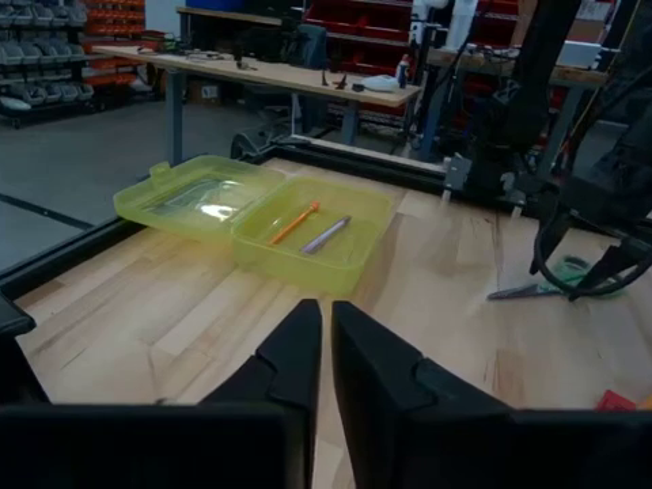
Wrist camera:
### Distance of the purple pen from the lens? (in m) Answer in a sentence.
It's 0.507m away.

